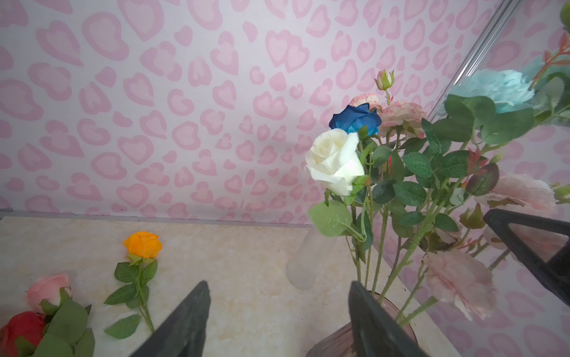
### If I drag the orange rose at column 143, row 244 straight away from the pink peony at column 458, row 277, which way does it move in the image, left or right?
left

### From the camera's view, can you rule out the white rose at column 333, row 162 being to the left of the pink peony?
no

### For a loop over y counting down from height-1 in top-left-origin pixel coordinates, which is reached first, the pink peony or the blue rose at column 357, row 117?
the pink peony

### Under the rule 'ignore the white rose at column 333, row 162 unless it is the nearer of it and the orange rose at column 143, row 244 to the lens', is the white rose at column 333, row 162 ignored?
no

### Would pulling the white rose at column 333, row 162 toward the orange rose at column 143, row 244 mean dragging it to the right in the image?
no

